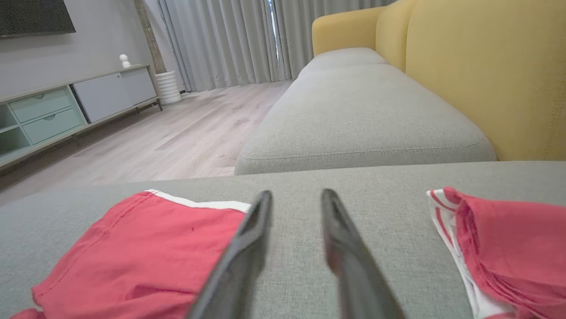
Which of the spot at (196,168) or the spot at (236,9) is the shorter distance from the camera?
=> the spot at (196,168)
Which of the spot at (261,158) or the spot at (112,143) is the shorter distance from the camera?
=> the spot at (261,158)
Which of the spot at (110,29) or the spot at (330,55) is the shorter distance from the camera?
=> the spot at (330,55)
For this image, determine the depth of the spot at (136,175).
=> 4.7 ft
